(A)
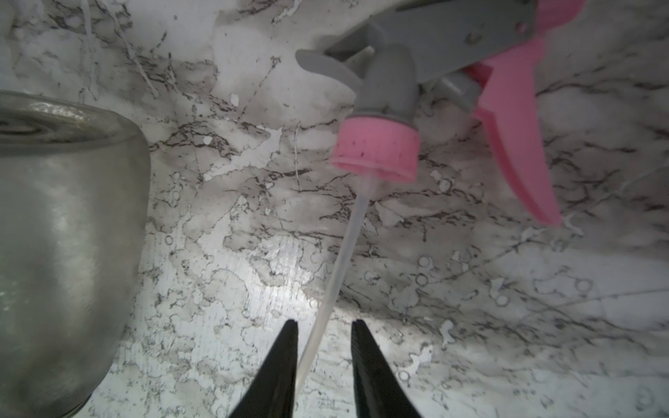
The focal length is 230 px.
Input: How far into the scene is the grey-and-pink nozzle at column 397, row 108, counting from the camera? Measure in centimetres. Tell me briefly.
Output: Its depth is about 7.7 centimeters.
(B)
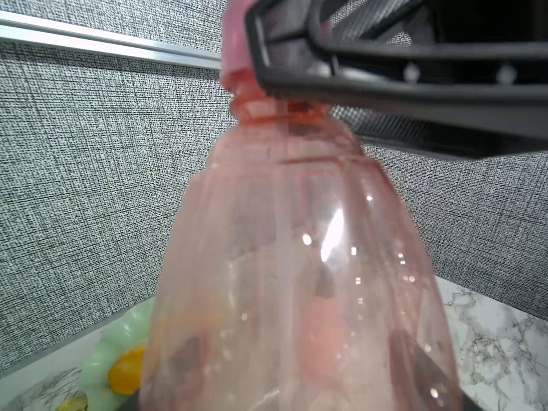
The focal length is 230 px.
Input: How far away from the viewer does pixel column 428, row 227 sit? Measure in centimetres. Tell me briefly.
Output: Looks like 59.9 centimeters.
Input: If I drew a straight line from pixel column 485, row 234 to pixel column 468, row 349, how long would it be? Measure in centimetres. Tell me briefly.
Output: It's about 27.3 centimeters.
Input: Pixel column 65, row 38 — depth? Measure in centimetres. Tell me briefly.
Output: Maybe 35.4 centimeters.
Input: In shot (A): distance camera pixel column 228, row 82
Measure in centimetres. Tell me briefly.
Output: The depth is 10.9 centimeters.
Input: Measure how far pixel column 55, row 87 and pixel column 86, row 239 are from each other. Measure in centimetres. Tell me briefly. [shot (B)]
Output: Looks like 24.3 centimeters.
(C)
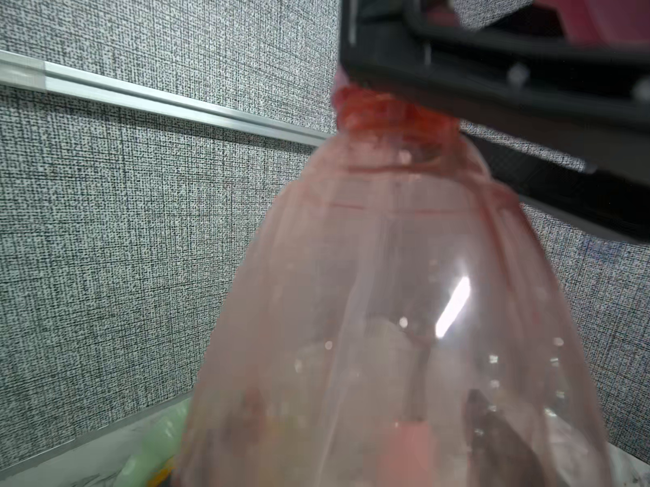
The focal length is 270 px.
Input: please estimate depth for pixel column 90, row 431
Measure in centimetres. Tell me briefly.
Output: About 44.4 centimeters from the camera.
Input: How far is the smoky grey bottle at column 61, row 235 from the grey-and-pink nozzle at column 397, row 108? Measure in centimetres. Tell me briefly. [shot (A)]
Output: Somewhere around 13.8 centimeters.
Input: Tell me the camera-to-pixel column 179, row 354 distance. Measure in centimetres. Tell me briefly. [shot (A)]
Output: Depth: 14.1 centimeters.
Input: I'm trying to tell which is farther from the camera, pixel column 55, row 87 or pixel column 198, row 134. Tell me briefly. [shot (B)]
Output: I think pixel column 198, row 134.
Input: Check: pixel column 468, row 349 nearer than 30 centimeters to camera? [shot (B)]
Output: No
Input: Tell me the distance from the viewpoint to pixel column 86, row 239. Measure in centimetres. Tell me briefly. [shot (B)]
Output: Somewhere near 46.1 centimeters.
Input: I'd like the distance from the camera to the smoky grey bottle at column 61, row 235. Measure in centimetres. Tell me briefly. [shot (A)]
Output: Around 9.4 centimeters.
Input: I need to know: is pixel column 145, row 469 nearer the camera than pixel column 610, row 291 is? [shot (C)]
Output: Yes
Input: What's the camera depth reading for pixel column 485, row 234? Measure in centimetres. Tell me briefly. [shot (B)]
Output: The depth is 51.2 centimeters.
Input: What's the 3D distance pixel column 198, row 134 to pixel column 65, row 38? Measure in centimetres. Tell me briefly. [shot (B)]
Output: Estimated: 24.6 centimeters.
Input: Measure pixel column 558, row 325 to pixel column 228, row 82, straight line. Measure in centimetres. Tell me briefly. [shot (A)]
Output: ~17.2 centimeters
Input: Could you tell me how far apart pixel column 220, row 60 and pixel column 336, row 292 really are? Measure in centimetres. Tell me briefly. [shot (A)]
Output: I get 11.6 centimeters.
